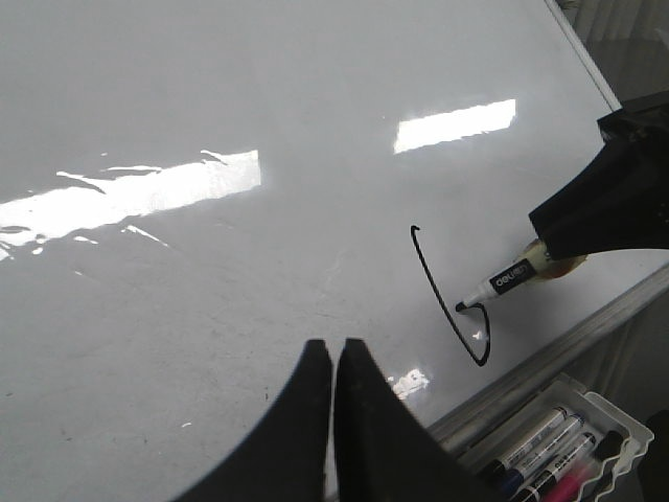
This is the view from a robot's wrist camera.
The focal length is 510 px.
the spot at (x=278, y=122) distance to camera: 34.2 cm
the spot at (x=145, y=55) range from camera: 31.1 cm
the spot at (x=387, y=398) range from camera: 8.6 cm
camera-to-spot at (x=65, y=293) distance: 24.9 cm
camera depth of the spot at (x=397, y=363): 32.1 cm
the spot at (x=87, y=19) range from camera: 30.1 cm
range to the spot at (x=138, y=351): 25.5 cm
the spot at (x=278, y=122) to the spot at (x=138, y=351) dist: 16.8 cm
